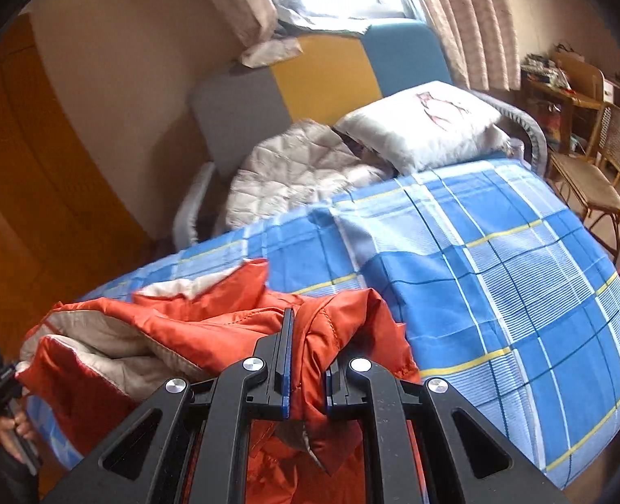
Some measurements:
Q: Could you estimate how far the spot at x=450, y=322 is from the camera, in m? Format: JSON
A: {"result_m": 0.239}
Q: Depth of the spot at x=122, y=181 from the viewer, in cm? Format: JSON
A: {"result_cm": 118.2}
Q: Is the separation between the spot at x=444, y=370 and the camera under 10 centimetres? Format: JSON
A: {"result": false}
